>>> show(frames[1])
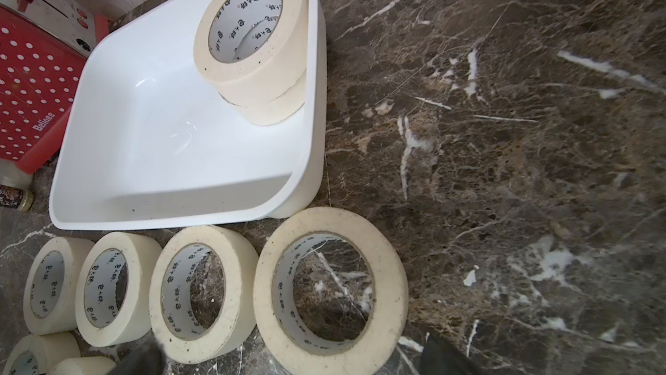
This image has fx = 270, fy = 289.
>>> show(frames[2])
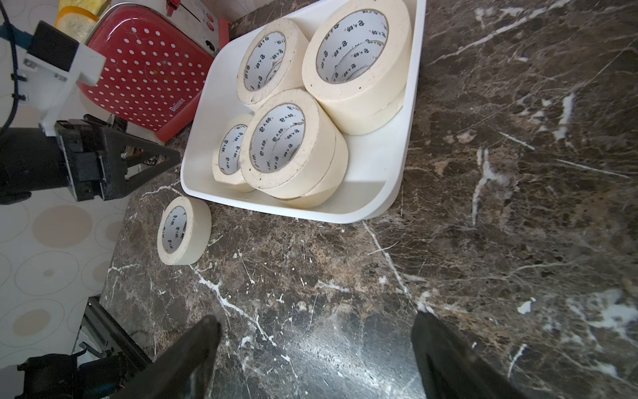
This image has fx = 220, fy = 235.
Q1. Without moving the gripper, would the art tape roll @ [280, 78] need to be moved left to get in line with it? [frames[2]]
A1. nope

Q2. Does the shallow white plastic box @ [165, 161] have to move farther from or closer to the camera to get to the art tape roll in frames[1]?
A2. closer

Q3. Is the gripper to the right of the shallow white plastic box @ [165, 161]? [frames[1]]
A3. yep

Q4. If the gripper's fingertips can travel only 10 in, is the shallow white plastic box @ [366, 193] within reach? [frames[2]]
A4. yep

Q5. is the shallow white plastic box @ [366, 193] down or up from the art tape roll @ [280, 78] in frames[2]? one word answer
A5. down

